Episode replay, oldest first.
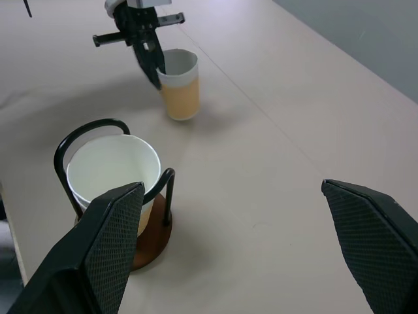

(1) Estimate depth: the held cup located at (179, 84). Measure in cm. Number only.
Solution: 35.2
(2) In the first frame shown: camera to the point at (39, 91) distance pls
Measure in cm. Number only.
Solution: 41.1
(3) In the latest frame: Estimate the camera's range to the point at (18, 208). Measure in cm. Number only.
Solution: 29.0
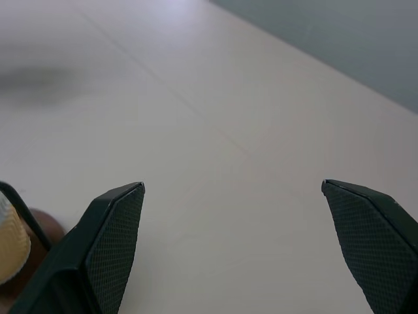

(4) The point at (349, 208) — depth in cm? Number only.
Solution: 8.5
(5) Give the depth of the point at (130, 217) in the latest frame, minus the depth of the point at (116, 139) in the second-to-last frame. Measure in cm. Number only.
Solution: -14.4
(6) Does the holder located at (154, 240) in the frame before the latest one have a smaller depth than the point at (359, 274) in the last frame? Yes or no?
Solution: no
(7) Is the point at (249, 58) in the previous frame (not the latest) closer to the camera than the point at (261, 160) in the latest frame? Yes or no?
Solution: no
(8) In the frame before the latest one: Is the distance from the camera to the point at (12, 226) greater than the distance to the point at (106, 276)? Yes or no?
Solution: yes
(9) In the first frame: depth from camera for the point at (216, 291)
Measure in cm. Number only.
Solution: 27.3
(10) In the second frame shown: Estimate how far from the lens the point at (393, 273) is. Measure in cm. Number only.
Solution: 6.5
